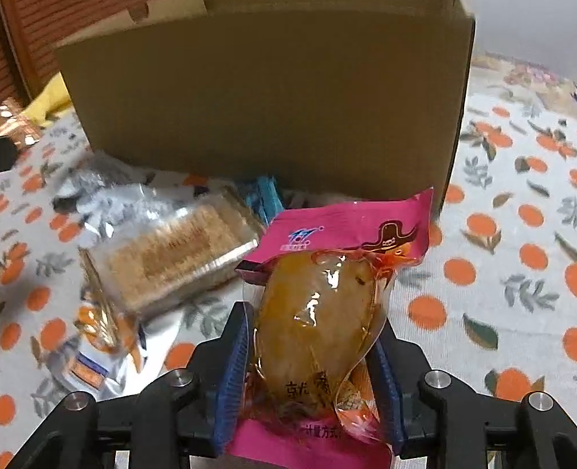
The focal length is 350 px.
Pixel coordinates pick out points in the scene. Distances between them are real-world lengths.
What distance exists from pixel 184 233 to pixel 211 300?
0.128ft

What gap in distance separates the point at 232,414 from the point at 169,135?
21.5cm

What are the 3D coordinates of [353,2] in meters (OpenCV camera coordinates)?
(0.068, -0.253, 0.322)

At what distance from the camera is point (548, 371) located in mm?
128

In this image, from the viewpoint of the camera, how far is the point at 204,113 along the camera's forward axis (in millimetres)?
216

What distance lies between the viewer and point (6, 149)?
13.7 centimetres

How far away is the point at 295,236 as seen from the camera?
0.445 feet

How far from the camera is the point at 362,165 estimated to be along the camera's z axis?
20.4cm

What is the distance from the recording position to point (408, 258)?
0.113 m

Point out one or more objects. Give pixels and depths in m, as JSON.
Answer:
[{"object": "orange-print bedspread", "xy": [545, 300], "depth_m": 0.155}, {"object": "box", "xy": [270, 93], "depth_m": 0.188}]

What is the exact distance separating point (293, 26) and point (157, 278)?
0.143 m

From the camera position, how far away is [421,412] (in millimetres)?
69

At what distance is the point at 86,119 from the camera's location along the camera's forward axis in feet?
0.872

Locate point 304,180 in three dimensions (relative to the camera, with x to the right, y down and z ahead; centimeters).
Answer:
(1.1, -3.5, 23.2)

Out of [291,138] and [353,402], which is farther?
[291,138]

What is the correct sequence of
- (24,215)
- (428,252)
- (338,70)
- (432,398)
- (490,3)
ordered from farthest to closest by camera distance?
(490,3)
(24,215)
(428,252)
(338,70)
(432,398)

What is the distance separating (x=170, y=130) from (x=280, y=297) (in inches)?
7.38

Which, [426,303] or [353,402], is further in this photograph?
[426,303]
